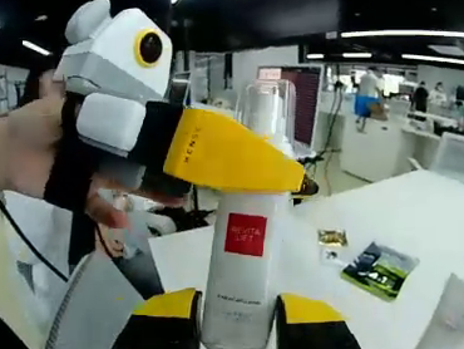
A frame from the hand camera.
Operator: The red square label located at (243, 229): how wide, in millimeters? Roughly is fine.
Robot: 14 millimeters
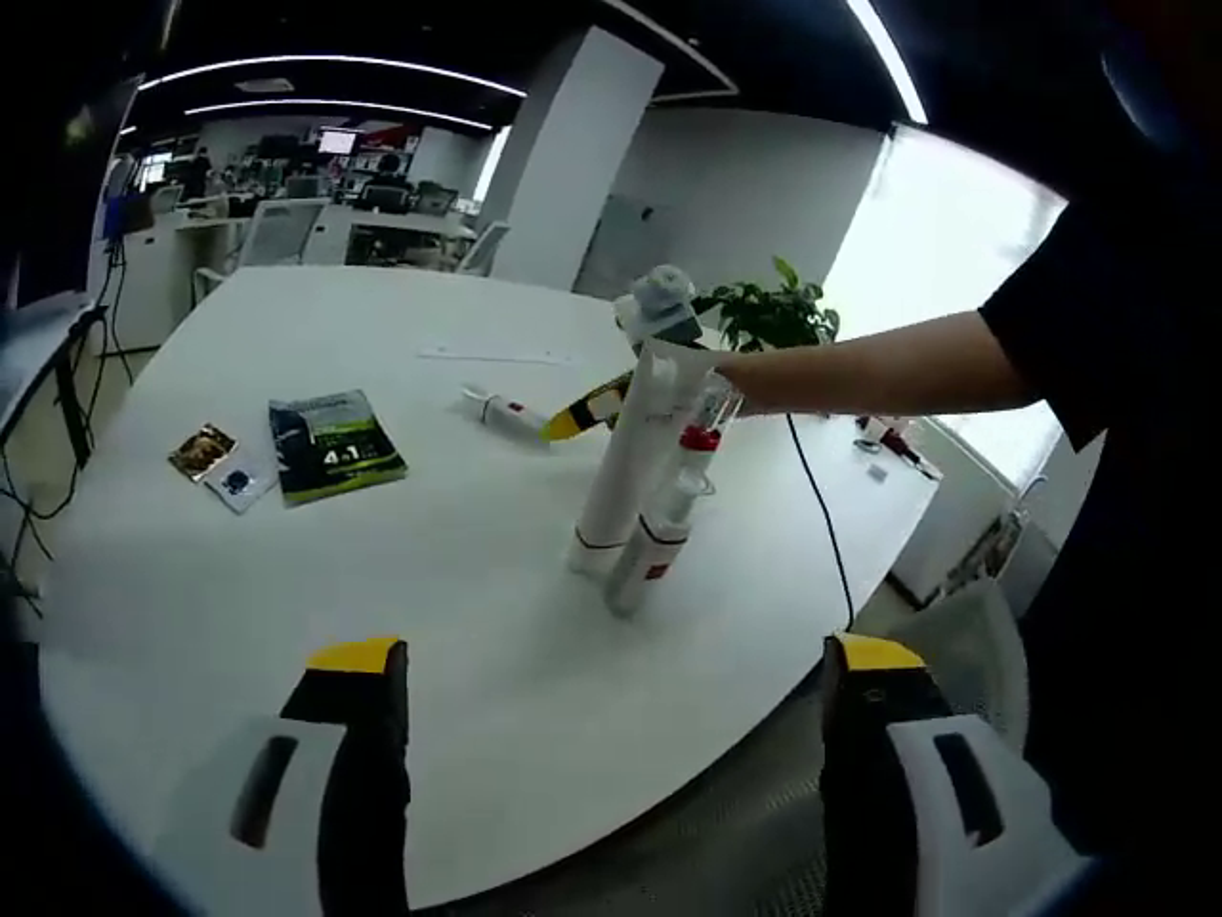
Operator: The white bottle located at (663, 524): how wide, in millimeters? Roughly is fine.
Robot: 31 millimeters
